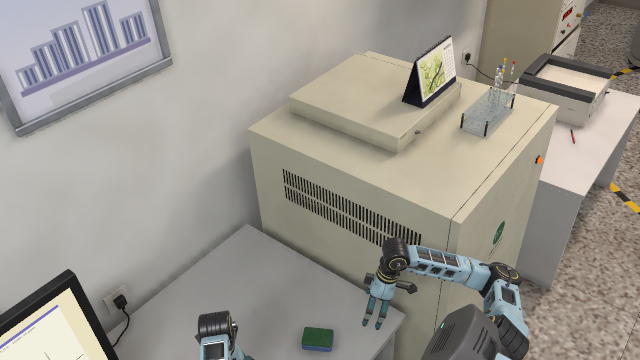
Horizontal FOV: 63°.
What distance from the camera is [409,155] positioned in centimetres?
164.3

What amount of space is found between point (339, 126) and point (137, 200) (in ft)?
2.270

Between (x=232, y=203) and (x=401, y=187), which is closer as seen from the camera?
(x=401, y=187)

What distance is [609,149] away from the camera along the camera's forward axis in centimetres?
259.6

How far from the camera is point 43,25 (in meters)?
1.242

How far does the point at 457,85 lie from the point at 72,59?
1.216m

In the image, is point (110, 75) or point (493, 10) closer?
point (110, 75)

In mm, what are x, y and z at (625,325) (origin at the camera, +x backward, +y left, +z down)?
(-2562, -1486, 708)

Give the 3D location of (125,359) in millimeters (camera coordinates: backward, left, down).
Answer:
(-1660, 613, 566)

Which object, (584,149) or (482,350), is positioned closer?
(482,350)

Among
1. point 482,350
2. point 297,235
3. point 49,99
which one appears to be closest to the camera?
point 482,350

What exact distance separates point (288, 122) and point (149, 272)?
711 millimetres

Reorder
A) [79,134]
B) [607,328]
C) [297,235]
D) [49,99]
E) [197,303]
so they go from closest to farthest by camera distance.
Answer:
[49,99], [79,134], [197,303], [297,235], [607,328]

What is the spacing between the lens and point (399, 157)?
163.7 cm

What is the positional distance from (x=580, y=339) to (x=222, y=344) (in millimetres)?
2057

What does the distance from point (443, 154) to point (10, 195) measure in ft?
3.983

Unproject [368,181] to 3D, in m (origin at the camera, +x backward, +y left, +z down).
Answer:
(-1.552, -0.143, 0.004)

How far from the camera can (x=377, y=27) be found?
2.411 meters

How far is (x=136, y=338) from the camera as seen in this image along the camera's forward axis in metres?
1.719

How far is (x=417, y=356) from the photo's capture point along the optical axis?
1867mm

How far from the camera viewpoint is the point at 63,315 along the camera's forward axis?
3.875 ft

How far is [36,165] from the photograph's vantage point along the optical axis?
136.3 cm

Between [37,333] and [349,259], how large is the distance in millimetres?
988
